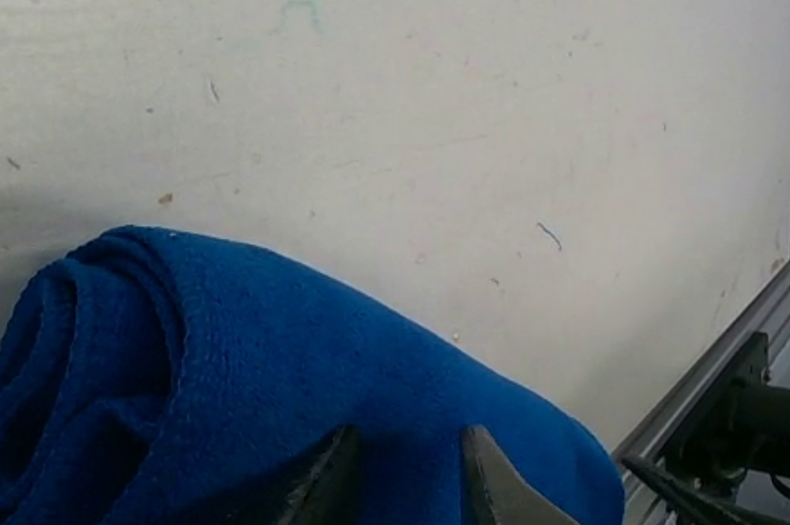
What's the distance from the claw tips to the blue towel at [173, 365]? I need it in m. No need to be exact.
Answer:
approximately 0.06 m
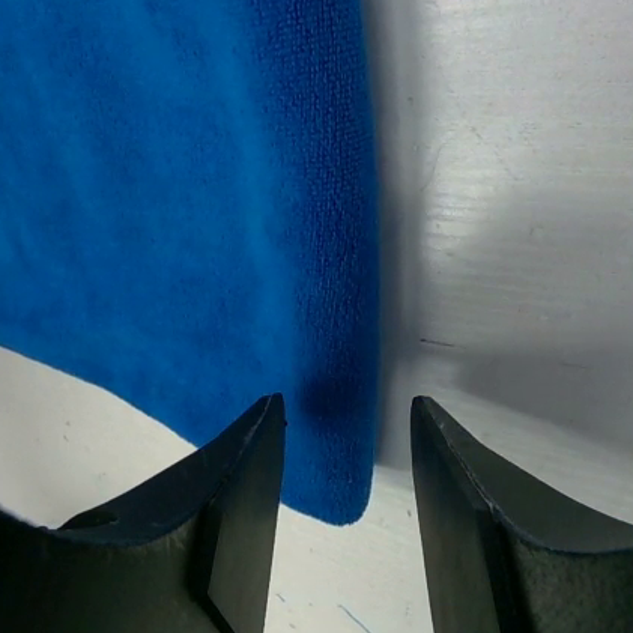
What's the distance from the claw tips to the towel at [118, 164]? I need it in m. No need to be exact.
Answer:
approximately 0.10 m
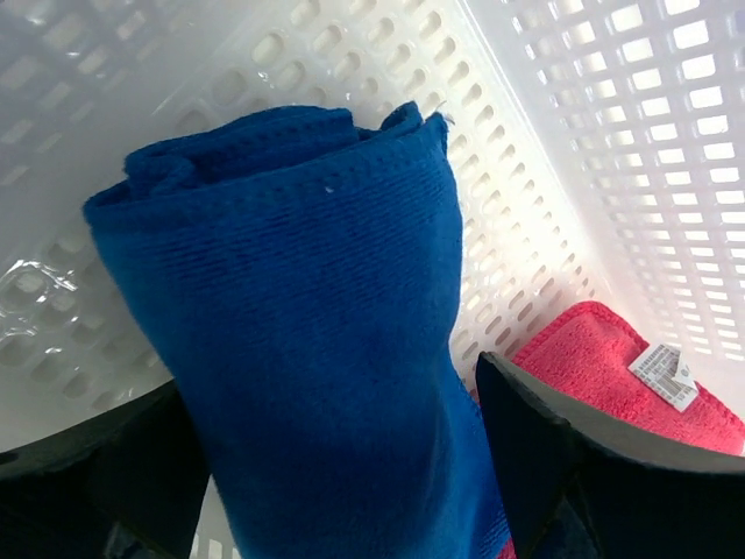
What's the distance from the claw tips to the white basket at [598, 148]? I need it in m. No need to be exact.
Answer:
approximately 0.12 m
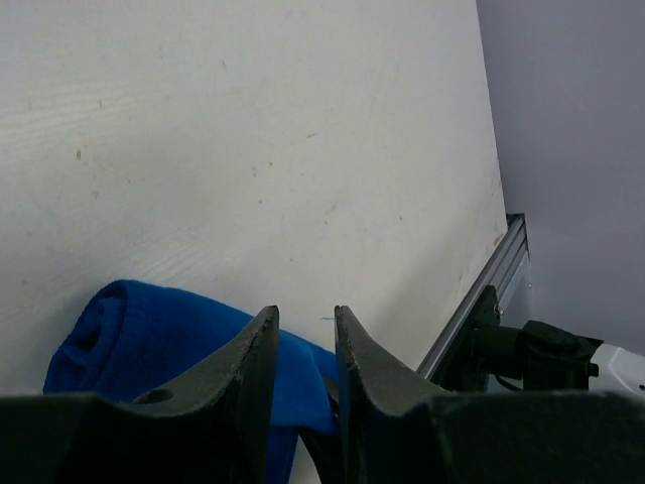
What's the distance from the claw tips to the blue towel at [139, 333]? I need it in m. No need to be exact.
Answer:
approximately 0.07 m
